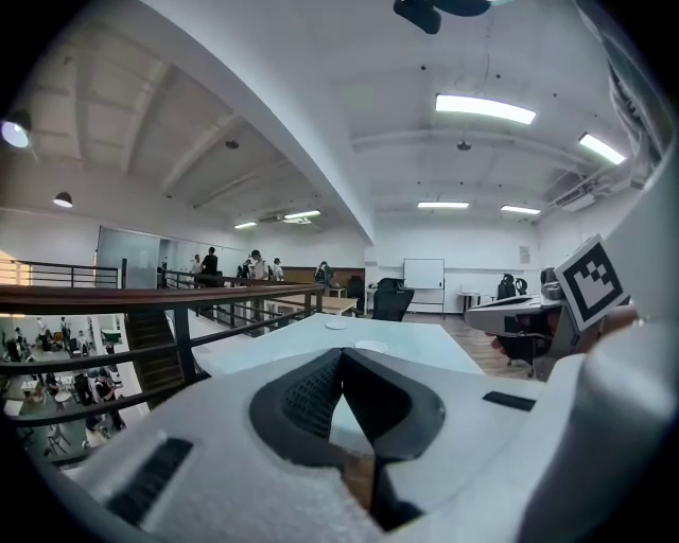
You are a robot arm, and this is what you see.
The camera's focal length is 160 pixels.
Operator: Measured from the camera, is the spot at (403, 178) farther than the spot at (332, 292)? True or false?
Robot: False.
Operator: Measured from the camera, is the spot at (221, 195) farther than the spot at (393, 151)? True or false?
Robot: True.
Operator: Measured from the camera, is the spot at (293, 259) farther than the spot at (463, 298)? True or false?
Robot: True.
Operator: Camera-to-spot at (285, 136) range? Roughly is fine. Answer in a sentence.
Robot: I'd say 99 cm.
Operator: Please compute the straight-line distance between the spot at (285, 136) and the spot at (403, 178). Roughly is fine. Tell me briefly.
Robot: Estimated: 328 cm.
